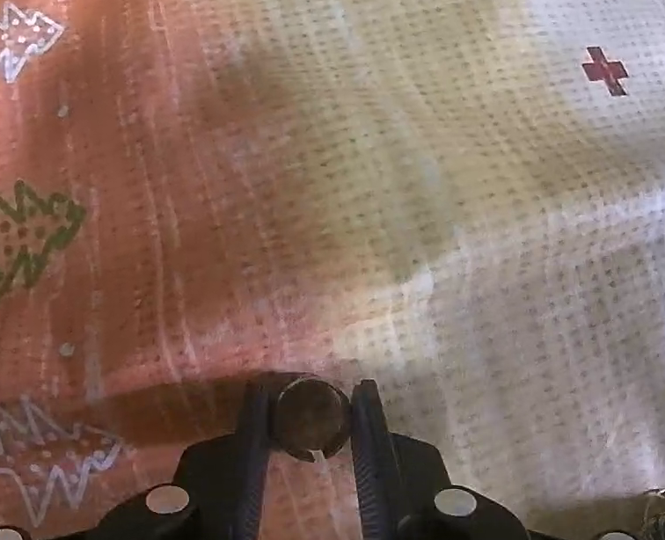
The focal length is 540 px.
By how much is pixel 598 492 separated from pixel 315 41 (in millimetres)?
149

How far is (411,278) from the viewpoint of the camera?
0.413ft

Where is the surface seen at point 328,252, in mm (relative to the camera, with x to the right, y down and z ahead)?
(-1, -4, 127)

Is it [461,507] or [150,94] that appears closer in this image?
[461,507]

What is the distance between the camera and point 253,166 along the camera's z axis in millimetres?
135

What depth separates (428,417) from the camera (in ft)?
0.406

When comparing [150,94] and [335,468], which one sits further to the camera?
[150,94]

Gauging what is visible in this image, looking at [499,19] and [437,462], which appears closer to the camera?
[437,462]

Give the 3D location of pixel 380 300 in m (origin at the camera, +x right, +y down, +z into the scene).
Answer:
(0.011, 0.007, 0.124)

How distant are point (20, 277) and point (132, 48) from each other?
0.074 meters

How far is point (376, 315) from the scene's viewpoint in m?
0.124

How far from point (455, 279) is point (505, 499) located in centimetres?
5.6

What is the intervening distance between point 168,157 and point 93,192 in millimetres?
22

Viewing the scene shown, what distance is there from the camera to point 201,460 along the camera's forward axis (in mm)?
88

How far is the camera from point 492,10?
15.7 cm

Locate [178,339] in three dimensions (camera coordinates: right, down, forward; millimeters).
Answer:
(-34, 15, 114)

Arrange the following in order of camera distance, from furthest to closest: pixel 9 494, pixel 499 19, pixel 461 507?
pixel 499 19
pixel 9 494
pixel 461 507

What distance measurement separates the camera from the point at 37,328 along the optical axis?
11.7 cm

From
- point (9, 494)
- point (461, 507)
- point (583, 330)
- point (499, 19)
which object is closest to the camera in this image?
point (461, 507)

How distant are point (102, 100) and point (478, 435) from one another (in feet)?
0.443

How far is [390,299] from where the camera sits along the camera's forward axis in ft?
0.410

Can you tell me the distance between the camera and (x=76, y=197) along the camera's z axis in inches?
5.20
